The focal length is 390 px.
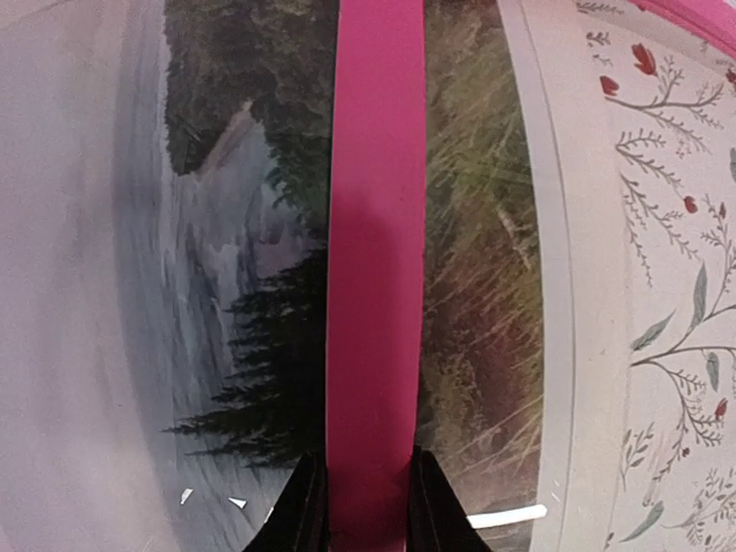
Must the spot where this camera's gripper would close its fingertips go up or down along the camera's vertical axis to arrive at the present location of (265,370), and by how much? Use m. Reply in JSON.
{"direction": "up", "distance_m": 0.023}

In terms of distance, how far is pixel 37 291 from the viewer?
0.327 ft

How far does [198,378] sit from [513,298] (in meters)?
0.096

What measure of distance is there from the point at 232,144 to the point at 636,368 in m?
0.161

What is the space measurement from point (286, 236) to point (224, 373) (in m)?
0.043

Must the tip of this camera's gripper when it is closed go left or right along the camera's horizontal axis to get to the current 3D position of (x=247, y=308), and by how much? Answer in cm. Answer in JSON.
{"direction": "left", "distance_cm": 3.3}

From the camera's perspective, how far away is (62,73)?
10.0cm

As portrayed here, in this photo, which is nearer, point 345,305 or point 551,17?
point 345,305

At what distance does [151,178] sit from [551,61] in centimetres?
13.9

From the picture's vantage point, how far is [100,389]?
0.102 m

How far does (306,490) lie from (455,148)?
0.322 feet

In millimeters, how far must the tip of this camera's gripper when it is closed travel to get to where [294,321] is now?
44

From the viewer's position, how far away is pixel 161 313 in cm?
10.3

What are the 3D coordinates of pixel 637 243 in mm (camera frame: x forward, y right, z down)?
(121, 101, -10)

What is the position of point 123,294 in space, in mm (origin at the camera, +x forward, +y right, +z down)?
(102, -72, 7)

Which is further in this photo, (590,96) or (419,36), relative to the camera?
(590,96)

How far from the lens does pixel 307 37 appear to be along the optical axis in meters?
0.106

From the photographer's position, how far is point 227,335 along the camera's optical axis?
0.344 ft

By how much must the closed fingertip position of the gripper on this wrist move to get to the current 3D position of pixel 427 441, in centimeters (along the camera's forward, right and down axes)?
(1.6, 1.9, 0.0)

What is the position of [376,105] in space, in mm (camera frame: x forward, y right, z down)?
(82, 3, -37)

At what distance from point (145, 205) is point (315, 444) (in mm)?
87

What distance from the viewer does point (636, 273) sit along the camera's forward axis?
12.1cm

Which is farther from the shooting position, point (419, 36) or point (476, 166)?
point (476, 166)

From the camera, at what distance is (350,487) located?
8.3 cm

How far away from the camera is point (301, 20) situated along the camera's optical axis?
0.346 feet
